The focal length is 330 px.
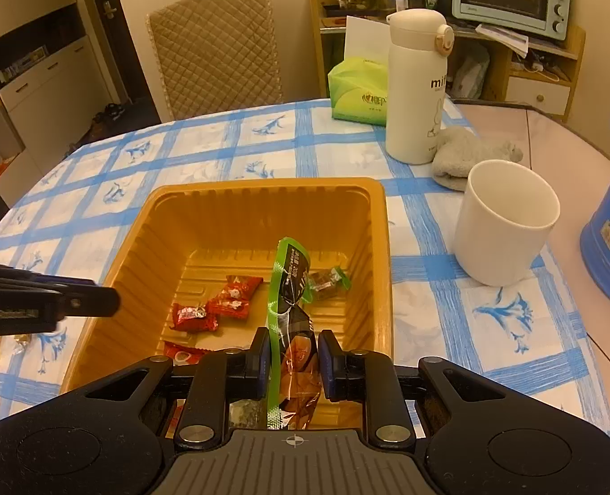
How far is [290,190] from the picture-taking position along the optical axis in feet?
0.928

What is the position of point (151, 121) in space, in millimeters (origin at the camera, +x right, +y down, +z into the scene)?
(-1240, -1038, 2397)

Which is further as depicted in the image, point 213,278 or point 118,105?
point 118,105

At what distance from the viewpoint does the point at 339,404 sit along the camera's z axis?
0.215 m

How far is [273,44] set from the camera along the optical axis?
0.964 metres

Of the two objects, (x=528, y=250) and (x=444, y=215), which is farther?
(x=444, y=215)

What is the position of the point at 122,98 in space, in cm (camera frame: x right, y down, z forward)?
(-176.8, -147.1, 268.9)

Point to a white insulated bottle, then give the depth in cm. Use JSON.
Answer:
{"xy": [418, 86], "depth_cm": 31.9}

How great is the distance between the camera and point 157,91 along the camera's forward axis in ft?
4.165

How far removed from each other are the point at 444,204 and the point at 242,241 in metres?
0.216

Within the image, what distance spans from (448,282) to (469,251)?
1.36 inches

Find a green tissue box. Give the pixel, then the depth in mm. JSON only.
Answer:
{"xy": [358, 91], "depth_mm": 435}

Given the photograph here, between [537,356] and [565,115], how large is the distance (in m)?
1.145

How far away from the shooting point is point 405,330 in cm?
25.3

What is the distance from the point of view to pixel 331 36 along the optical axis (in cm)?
81.5

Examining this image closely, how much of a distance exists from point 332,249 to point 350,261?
0.084 ft

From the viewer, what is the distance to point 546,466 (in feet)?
0.127

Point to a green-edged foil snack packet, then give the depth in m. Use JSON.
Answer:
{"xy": [291, 296], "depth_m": 0.142}

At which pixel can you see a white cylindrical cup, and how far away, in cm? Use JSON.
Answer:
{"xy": [506, 220], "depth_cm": 20.8}

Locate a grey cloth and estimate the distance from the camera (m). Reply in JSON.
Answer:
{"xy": [470, 155], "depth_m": 0.355}

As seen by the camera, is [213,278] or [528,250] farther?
[213,278]

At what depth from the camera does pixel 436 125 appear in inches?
14.05
